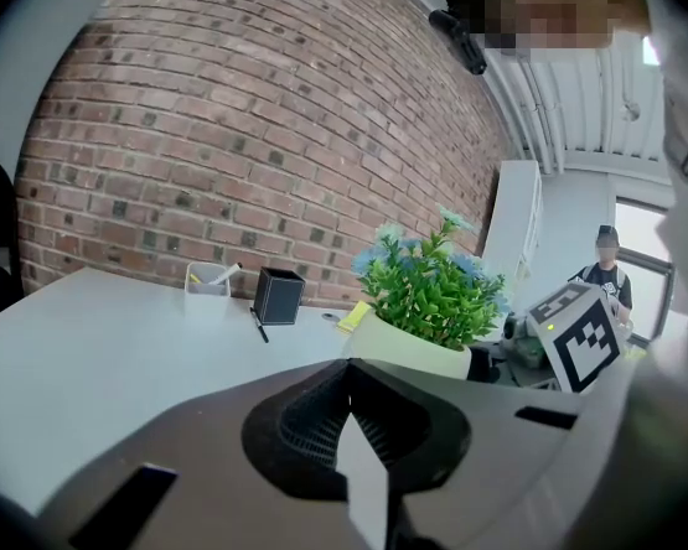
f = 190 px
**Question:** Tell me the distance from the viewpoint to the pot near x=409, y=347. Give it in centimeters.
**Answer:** 13.9 centimeters

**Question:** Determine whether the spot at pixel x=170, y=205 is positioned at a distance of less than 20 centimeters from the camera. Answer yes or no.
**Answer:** No

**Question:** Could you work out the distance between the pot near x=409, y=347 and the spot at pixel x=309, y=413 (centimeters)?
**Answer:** 9.6 centimeters

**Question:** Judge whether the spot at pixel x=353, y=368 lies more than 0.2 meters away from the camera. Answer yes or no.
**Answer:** No

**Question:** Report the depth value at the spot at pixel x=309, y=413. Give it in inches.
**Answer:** 2.7 inches

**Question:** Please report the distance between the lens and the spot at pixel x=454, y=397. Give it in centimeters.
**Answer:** 6.1 centimeters

